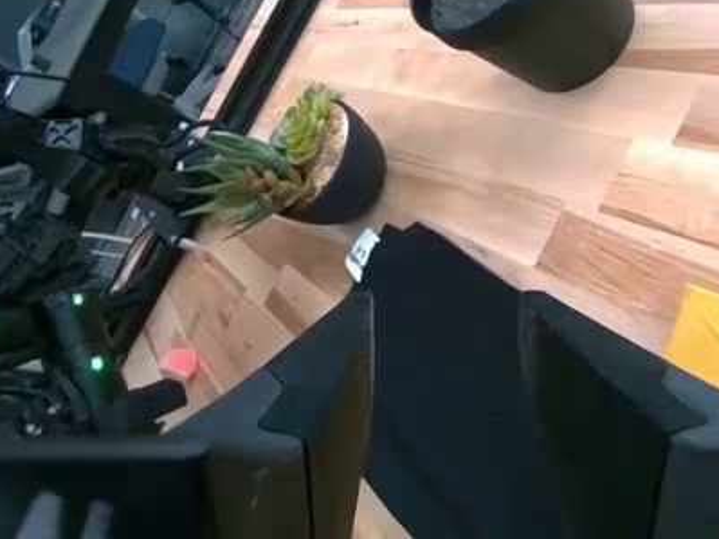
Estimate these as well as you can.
### Would the tool's pointing direction hit within 5 centimetres of the small succulent located at <298, 139>?
no

### Would lining up on the black cloth located at <462, 478> mean heading right?
yes

### If the gripper moves 10 centimetres in the direction it points, is it still short of the small succulent located at <298, 139>, or not?
yes

### How far does the camera sit from the black cloth located at <462, 478>? Tell me briefly.
Depth: 30.6 centimetres.

